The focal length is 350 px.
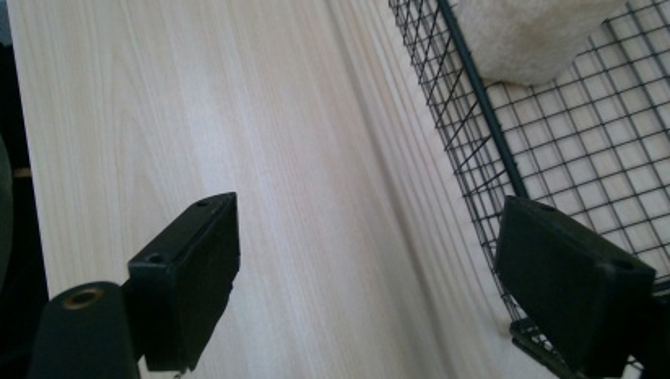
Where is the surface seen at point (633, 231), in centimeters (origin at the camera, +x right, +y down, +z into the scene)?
(14.8, 2.1, 17.5)

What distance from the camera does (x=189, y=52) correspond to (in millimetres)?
221

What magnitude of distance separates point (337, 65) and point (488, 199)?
0.11 meters

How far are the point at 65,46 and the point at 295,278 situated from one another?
21.9 cm

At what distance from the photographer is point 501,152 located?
0.11 m

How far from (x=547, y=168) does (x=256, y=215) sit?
15.8 centimetres

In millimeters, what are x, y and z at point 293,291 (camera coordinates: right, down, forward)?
(-22, 55, 191)

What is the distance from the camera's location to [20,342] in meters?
0.28

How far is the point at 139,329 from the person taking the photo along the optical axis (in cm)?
6.6

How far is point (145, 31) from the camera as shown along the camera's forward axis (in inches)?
8.97

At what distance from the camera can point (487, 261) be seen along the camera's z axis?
0.18 m

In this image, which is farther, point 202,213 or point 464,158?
point 464,158

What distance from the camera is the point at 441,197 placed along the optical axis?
18.9 centimetres

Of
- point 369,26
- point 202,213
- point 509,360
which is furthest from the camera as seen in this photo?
point 369,26

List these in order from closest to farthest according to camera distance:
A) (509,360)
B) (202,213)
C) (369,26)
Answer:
(202,213) < (509,360) < (369,26)

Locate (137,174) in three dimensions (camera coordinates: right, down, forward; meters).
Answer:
(-0.120, -0.009, 0.212)

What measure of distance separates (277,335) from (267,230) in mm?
56

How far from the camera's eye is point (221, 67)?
0.22 metres

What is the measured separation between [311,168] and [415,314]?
0.10 metres

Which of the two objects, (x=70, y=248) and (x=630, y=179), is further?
(x=70, y=248)

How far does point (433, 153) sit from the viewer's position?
0.19 m

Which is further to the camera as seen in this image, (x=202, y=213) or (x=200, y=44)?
(x=200, y=44)

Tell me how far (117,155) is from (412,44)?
19.0 cm
